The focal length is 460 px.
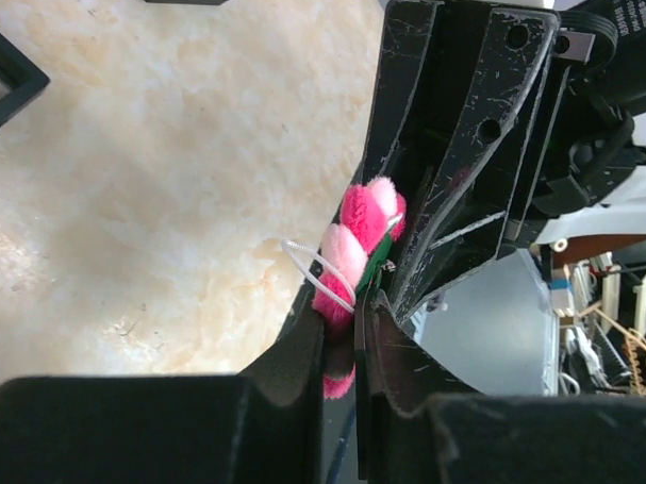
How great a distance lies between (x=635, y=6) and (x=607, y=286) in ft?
11.430

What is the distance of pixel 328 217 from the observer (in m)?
0.403

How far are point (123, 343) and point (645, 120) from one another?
34.7 cm

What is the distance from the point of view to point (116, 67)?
274 millimetres

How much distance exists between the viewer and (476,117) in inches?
6.31

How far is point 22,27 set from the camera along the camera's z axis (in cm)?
23.8

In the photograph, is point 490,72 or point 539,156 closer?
point 490,72

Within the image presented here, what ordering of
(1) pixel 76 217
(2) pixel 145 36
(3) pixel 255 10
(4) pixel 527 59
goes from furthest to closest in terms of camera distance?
(3) pixel 255 10 > (2) pixel 145 36 > (1) pixel 76 217 > (4) pixel 527 59

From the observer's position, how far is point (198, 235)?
296mm

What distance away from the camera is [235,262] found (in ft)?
1.037

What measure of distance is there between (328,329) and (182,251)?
0.186 metres

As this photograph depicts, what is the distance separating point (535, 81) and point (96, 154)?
0.222 meters

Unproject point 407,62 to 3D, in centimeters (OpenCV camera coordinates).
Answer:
(3.2, -6.8, 17.3)

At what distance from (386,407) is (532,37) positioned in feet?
0.455

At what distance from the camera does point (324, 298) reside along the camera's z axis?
12.6cm

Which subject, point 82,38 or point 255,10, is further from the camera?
point 255,10

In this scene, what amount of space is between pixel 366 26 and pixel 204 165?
314mm

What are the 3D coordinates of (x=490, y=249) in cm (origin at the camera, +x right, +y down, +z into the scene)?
(7.3, 0.3, 19.8)

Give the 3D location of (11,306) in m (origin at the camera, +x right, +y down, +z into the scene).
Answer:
(-0.140, 0.029, 0.213)

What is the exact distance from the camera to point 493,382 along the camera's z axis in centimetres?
60.3

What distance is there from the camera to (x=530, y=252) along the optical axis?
83.1 cm

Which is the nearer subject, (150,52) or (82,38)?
(82,38)

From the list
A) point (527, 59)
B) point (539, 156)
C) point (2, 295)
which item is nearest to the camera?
point (527, 59)
